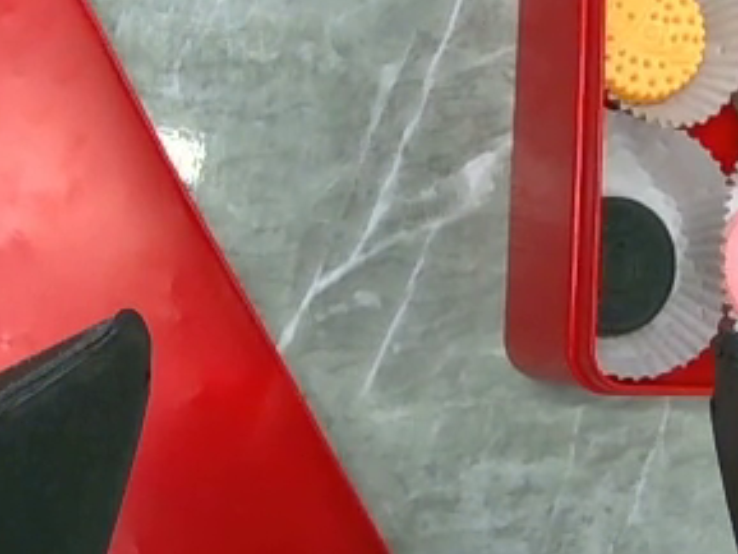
### How far off is pixel (x=463, y=213) from whoever took this picture?
Close to 33.2 centimeters.

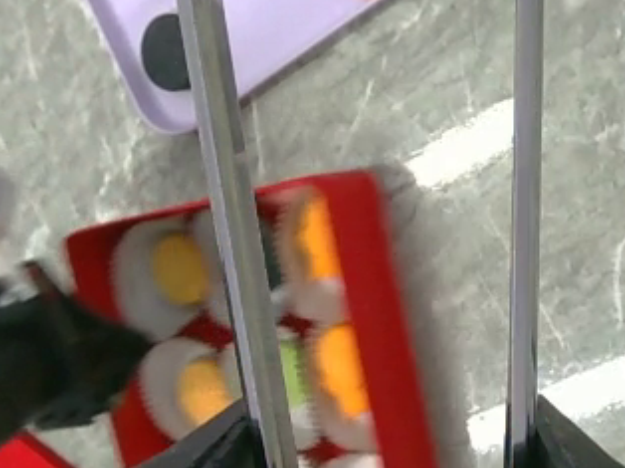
### How far off is pixel (x=20, y=365) from whoever took this picture?
Close to 44.2 centimeters.

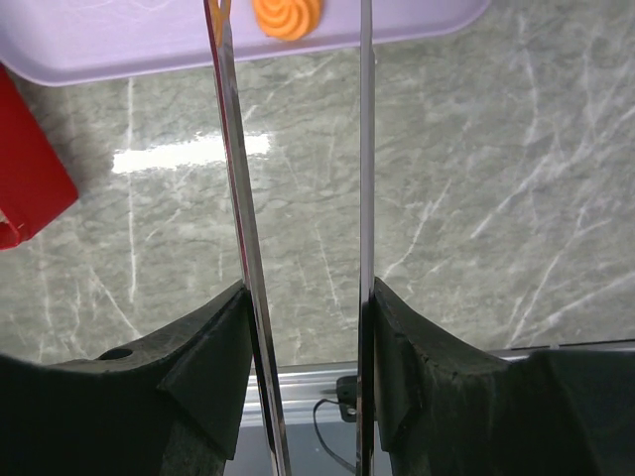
### How far off is pixel (x=103, y=136) from whoever took this picture?
Close to 27.8 centimeters.

